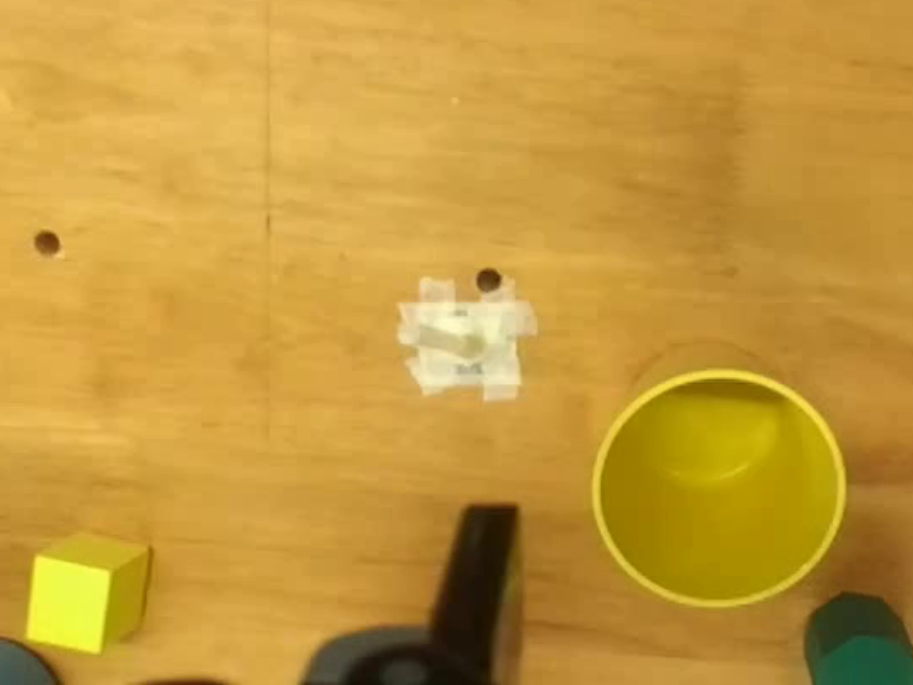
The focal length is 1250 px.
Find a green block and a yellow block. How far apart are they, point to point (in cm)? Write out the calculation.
Green block: pixel (864, 668), depth: about 45.0 cm
Yellow block: pixel (91, 571), depth: about 45.7 cm
Offset in the image plane: about 28.3 cm
Depth offset = 45.7 - 45.0 = 0.7 cm
Straight-line distance = sqrt(offset in the image plane^2 + depth offset^2) = sqrt(28.3^2 + 0.7^2) = 28.3 cm
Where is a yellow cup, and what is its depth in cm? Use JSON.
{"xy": [721, 468], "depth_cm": 46.8}
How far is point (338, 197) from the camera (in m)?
0.45
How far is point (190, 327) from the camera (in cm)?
46.1
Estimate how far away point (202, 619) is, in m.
0.49
